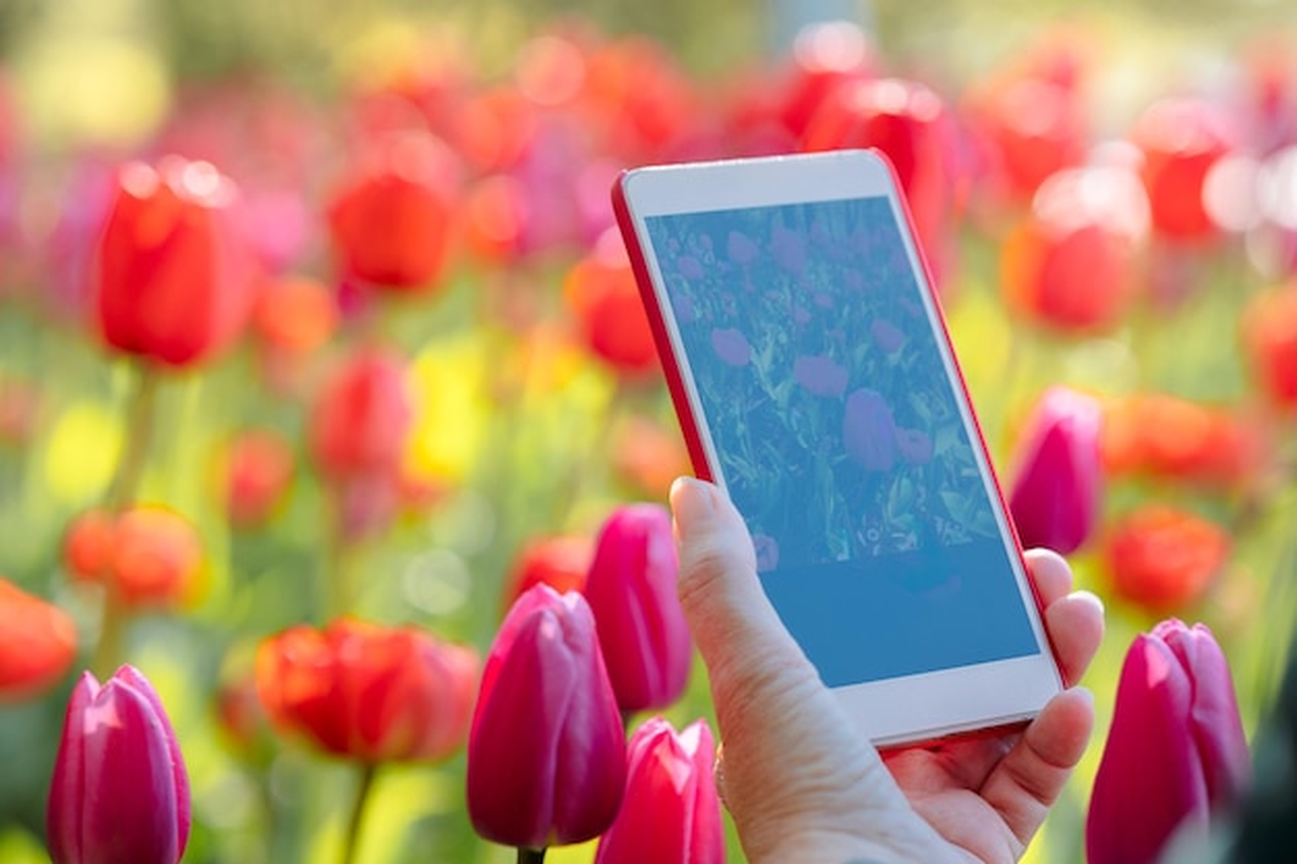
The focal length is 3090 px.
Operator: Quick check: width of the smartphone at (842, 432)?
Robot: 6.3 cm
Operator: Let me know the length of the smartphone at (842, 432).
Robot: 14.9 cm
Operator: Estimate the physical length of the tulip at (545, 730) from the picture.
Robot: 5.7 cm
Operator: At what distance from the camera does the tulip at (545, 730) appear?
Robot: 68.0 cm
